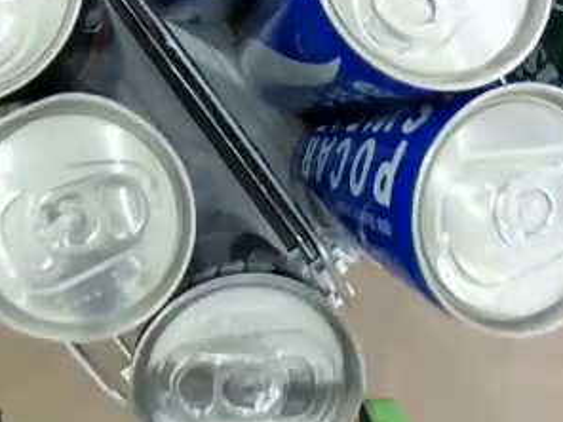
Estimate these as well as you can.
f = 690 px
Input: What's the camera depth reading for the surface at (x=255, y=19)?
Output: 0.190m
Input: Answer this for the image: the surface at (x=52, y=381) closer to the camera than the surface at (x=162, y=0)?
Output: no
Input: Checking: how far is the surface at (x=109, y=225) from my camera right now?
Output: 0.138m
